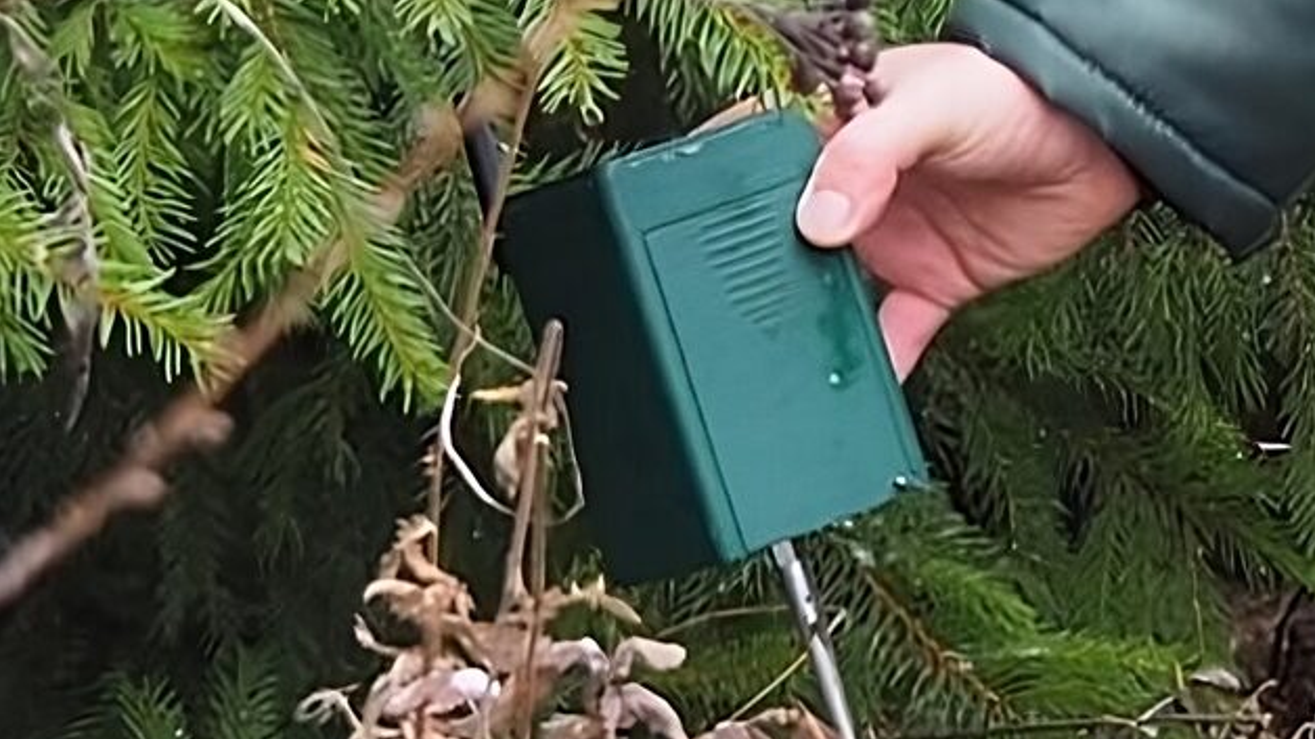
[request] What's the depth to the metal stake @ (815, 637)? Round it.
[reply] 146 centimetres
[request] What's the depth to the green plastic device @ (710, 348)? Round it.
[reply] 142 centimetres
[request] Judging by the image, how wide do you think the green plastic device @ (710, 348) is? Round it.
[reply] 10 centimetres
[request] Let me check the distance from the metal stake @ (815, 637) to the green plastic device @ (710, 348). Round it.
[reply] 10 centimetres
